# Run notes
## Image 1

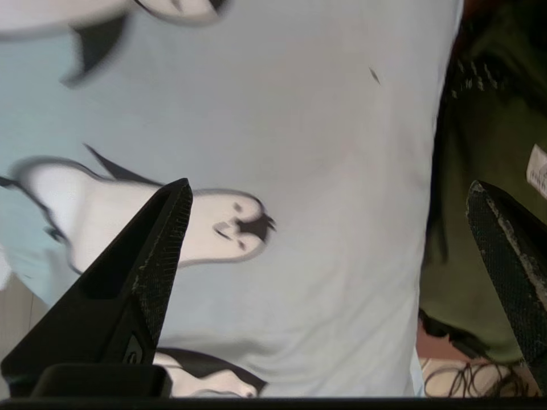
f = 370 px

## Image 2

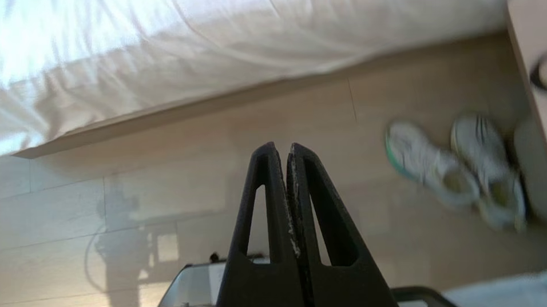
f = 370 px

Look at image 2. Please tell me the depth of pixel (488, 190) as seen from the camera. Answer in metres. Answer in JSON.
{"answer_m": 0.913}
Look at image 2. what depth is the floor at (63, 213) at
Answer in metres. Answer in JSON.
{"answer_m": 1.338}
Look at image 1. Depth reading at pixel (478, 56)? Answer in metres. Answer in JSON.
{"answer_m": 0.346}
